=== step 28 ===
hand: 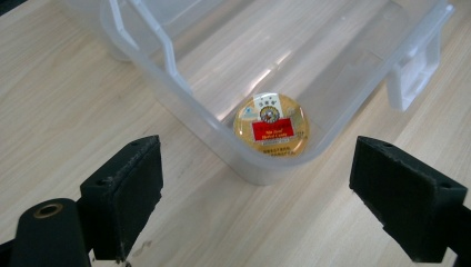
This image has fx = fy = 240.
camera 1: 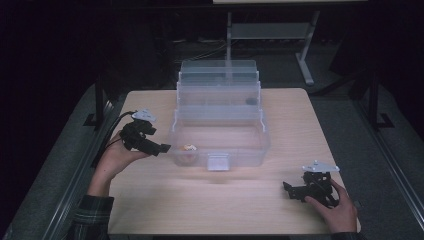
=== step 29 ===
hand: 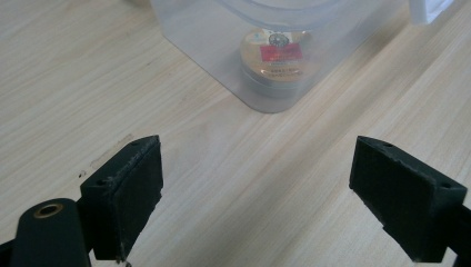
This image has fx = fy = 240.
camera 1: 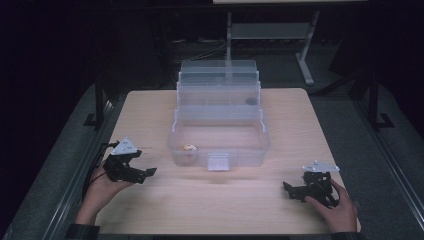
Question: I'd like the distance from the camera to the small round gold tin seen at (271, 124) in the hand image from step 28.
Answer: 22.2 cm

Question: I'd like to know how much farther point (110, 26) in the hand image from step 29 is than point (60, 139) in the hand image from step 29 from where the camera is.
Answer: 6.4 cm

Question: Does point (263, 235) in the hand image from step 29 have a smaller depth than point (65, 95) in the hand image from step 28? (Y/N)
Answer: Y

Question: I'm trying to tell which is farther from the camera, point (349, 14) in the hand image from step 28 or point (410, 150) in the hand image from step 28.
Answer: point (349, 14) in the hand image from step 28

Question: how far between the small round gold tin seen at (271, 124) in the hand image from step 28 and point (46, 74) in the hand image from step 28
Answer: 25.8 cm

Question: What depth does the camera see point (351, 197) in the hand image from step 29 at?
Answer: 17.5 cm

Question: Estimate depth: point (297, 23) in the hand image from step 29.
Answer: 12.2 cm

